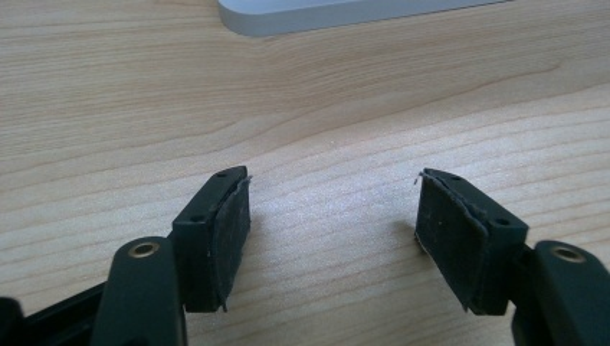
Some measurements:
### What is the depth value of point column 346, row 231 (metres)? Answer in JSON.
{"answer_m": 0.108}

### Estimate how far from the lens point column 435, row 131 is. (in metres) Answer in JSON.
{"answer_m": 0.130}

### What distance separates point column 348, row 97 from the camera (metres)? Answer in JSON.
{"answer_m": 0.139}

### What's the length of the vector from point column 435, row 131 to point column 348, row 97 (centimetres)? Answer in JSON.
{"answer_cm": 4.0}

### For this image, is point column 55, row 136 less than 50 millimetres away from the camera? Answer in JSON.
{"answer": false}

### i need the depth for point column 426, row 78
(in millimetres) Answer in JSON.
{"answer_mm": 146}

